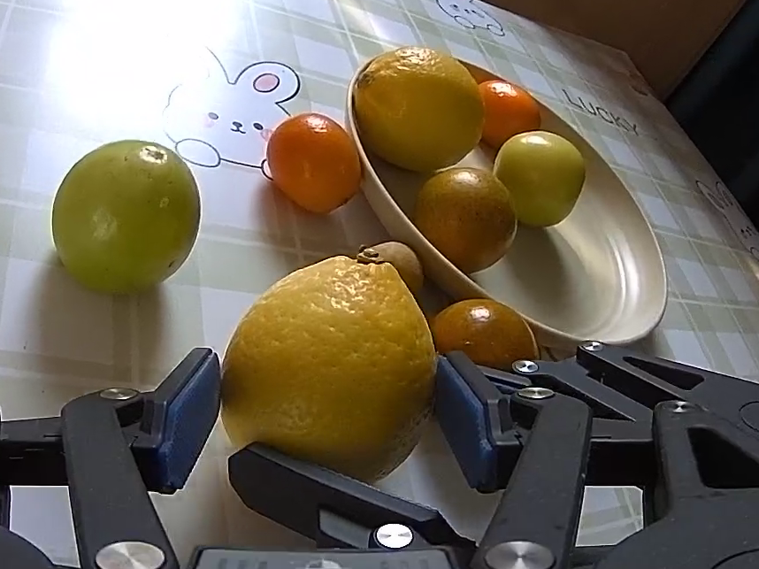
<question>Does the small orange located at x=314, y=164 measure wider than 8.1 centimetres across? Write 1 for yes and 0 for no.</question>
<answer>0</answer>
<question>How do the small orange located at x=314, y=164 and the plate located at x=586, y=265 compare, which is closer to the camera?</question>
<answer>the small orange</answer>
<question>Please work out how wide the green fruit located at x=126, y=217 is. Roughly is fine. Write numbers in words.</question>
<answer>four centimetres</answer>
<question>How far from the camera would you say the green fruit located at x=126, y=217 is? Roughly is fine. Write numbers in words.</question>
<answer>eighteen centimetres</answer>
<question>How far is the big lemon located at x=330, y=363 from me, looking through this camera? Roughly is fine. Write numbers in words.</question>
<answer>thirteen centimetres</answer>
